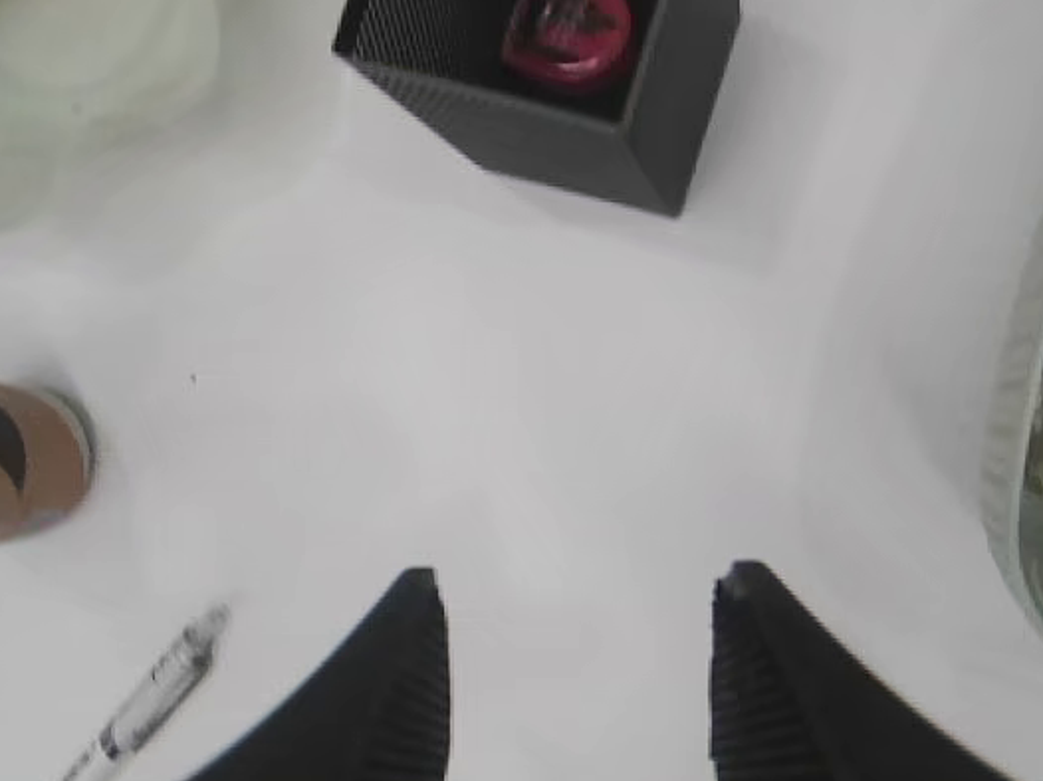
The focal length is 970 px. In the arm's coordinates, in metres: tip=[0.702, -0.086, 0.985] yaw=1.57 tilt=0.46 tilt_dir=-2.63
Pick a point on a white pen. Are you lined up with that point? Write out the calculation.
White pen: pixel (185, 665)
Spot straight below the gripper: (704, 449)
Error right in the picture: about -0.176 m
Error up in the picture: about -0.074 m
Picture right, in the arm's axes = (cos(yaw), sin(yaw)) = (cos(1.57), sin(1.57)) = (0.001, 1.000)
Picture up, in the arm's axes = (-sin(yaw), cos(yaw)) = (-1.000, 0.001)
Move = error right * picture right + error up * picture up = -0.176 * (0.001, 1.000) + (-0.074) * (-1.000, 0.001) = (0.074, -0.176) m
Goal = tip + move = (0.702, -0.086) + (0.074, -0.176) = (0.776, -0.262) m
Length of the move = sqrt(0.074^2 + (-0.176)^2) = 0.191 m
Lined up (within 0.02 m)? 0.191 >= 0.02, so no
